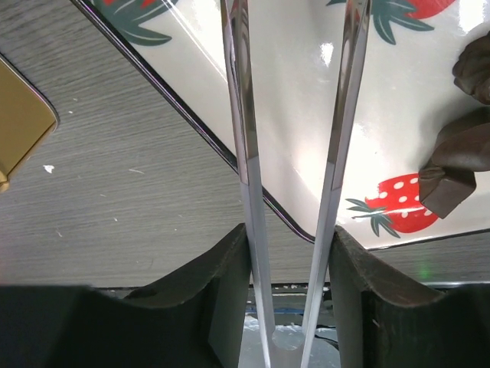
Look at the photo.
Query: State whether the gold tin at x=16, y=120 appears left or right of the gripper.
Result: left
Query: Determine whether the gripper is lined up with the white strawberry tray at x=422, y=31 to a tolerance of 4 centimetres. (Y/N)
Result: N.
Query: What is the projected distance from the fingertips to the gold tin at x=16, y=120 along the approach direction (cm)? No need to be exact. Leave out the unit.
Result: 5
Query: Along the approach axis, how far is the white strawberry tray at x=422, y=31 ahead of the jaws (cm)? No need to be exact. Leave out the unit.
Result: 4
